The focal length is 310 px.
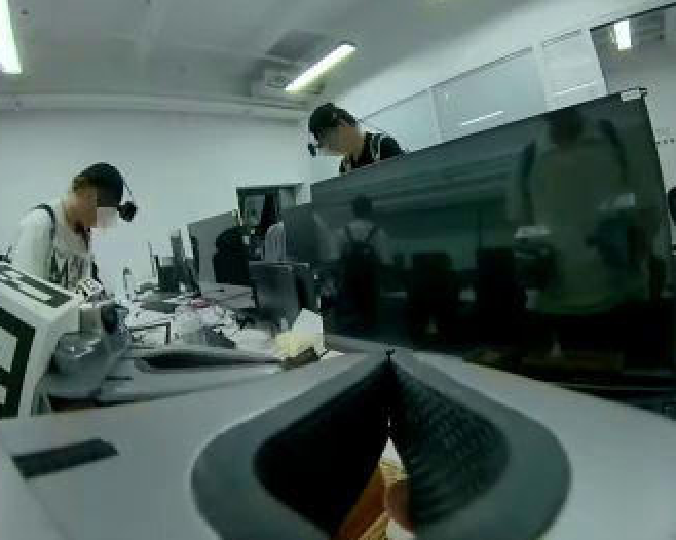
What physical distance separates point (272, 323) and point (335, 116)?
3.255 feet

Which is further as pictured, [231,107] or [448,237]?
[231,107]

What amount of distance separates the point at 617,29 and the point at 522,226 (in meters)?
2.957

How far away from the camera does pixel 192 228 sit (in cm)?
142.7

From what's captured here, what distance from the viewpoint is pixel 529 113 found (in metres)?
2.181

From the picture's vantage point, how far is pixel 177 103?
3478mm

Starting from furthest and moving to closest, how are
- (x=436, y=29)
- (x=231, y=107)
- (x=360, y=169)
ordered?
(x=231, y=107) → (x=436, y=29) → (x=360, y=169)

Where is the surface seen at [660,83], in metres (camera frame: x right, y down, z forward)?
(2.633, -1.409, 1.388)

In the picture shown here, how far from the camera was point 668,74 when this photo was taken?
1.306 m

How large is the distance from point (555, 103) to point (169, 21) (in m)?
3.993

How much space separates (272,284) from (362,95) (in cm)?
327.5

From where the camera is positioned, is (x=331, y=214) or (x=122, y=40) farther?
(x=122, y=40)

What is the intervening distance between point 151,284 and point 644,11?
5.103 metres

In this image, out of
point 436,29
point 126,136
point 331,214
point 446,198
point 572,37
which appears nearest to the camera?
point 446,198

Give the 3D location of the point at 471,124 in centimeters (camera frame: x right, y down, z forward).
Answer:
(130.5, -141.6, 262.7)

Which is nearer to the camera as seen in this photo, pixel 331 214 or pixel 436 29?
pixel 331 214

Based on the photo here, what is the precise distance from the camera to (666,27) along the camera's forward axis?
1138 millimetres

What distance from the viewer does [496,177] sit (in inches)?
14.17

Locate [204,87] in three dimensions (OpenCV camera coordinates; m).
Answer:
(-1.908, -2.355, 3.657)

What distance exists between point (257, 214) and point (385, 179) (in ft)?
13.630

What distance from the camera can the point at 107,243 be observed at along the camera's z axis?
3391mm

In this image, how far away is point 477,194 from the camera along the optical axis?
0.385 m

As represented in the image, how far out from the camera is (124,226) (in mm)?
3490
